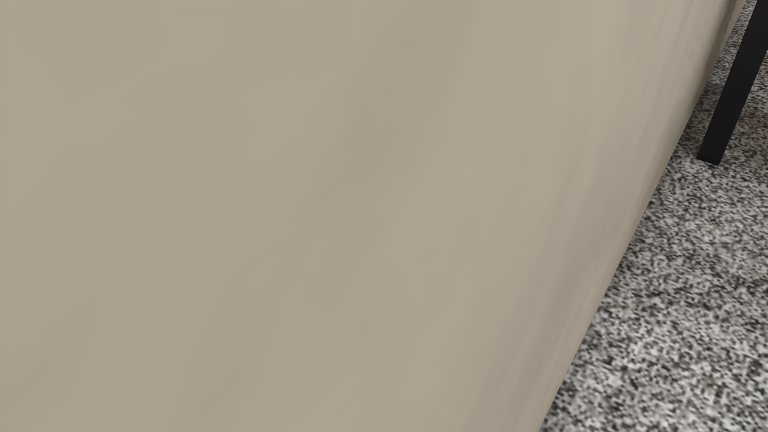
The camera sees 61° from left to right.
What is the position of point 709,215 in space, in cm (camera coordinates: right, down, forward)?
(80.1, -0.1, 160.6)

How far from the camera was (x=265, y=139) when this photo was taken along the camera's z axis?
6.15 inches

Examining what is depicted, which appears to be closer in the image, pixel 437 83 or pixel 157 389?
pixel 157 389

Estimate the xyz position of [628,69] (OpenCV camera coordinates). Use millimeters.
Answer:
(225, -135, 602)

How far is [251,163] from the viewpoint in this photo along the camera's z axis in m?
0.155

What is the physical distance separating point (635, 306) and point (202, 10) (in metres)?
1.401

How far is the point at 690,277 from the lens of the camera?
1.448m

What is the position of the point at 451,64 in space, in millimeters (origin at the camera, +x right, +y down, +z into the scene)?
(25, -55, 238)

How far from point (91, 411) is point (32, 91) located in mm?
71

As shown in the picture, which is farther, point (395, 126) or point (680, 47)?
point (680, 47)

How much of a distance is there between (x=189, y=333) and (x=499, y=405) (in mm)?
534

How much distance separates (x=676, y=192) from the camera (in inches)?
65.90

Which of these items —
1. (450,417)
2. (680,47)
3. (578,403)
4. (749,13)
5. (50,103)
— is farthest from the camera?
(749,13)

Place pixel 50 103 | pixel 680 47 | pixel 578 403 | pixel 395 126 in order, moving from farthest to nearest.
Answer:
1. pixel 578 403
2. pixel 680 47
3. pixel 395 126
4. pixel 50 103

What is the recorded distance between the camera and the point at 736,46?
7.507 ft

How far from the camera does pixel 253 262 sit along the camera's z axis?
0.170m

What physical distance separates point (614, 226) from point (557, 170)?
61.7 centimetres

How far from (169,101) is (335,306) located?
0.378 feet

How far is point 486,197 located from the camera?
0.340 meters

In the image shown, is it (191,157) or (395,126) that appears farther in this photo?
(395,126)

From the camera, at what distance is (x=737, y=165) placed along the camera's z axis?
1762 millimetres

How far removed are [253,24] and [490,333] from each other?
376 millimetres

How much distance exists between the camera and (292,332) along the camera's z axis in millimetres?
203
